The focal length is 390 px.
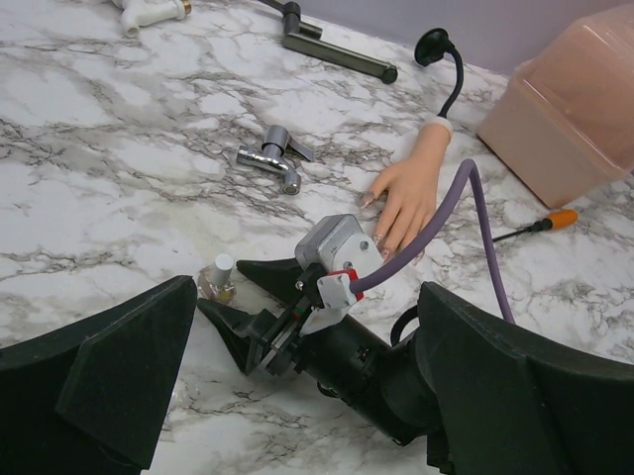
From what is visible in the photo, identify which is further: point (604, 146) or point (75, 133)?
point (604, 146)

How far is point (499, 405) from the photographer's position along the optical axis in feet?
0.260

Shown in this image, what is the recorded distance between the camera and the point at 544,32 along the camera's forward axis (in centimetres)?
75.7

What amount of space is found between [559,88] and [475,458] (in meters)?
0.590

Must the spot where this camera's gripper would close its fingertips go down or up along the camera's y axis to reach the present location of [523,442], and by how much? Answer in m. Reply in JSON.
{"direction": "down", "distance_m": 0.018}

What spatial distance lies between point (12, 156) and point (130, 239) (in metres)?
0.139

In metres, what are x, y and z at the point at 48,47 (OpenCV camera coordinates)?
(-0.314, -0.225, 0.443)

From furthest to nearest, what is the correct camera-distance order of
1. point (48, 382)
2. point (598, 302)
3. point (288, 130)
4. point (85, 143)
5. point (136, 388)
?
point (598, 302) > point (288, 130) > point (85, 143) > point (136, 388) > point (48, 382)

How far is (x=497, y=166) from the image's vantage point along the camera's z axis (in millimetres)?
640

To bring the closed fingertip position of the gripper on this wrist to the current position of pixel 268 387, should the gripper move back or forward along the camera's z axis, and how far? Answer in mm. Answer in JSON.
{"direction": "forward", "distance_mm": 195}

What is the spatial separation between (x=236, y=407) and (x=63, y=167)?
0.935 ft

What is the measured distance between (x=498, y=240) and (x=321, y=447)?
1.240 ft

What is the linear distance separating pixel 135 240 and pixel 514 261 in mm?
482

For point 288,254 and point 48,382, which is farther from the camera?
point 288,254

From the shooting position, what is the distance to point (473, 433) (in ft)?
0.305

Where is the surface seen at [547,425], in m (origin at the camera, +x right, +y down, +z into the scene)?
(0.037, 0.030, 0.062)

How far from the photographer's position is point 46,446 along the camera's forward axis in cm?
7.2

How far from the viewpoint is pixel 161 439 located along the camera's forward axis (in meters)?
0.298

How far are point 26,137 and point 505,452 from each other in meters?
0.471

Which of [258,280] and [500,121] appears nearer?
[258,280]

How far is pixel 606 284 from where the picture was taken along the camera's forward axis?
58.6cm

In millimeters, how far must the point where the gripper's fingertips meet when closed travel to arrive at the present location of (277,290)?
215

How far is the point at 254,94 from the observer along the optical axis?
0.524 meters

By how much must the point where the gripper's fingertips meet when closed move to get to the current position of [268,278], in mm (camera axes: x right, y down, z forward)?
(-40, 14, 206)

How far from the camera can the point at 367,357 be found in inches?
11.16

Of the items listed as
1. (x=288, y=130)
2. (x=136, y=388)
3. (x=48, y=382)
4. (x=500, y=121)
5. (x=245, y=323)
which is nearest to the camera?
(x=48, y=382)

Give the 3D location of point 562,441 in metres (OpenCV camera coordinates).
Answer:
(0.038, 0.032, 0.061)
